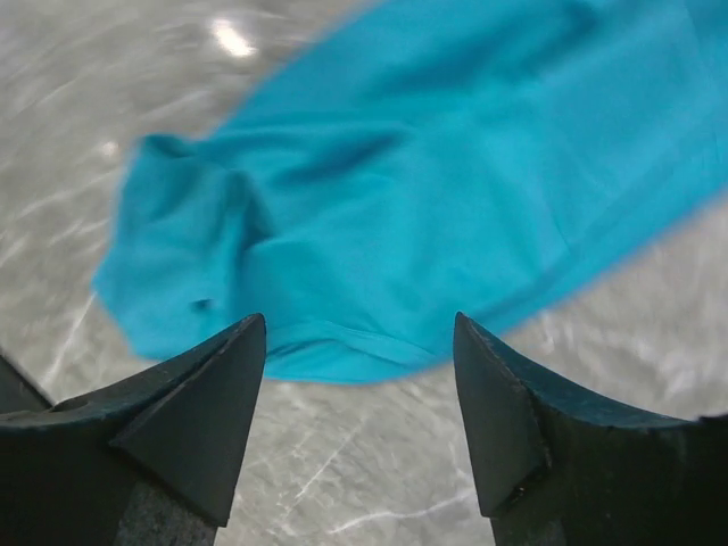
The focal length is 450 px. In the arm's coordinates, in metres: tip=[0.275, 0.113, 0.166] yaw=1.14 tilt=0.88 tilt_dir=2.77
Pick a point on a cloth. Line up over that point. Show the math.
Cloth: at (469, 156)
Going straight down, the gripper lands at: (382, 300)
Gap right in the picture ≈ 0.054 m
Gap up in the picture ≈ 0.089 m
Picture right, in the arm's axes = (cos(yaw), sin(yaw)) = (cos(1.14), sin(1.14)) = (0.418, 0.909)
Picture up, in the arm's axes = (-sin(yaw), cos(yaw)) = (-0.909, 0.418)
Move = gap right · picture right + gap up · picture up = 0.054 · (0.418, 0.909) + 0.089 · (-0.909, 0.418) = (-0.058, 0.086) m
Target = tip + move = (0.275, 0.113) + (-0.058, 0.086) = (0.217, 0.199) m
Length of the move = √((-0.058)² + 0.086²) = 0.104 m
Already lined up (within 0.02 m)? 0.104 ≥ 0.02, so no
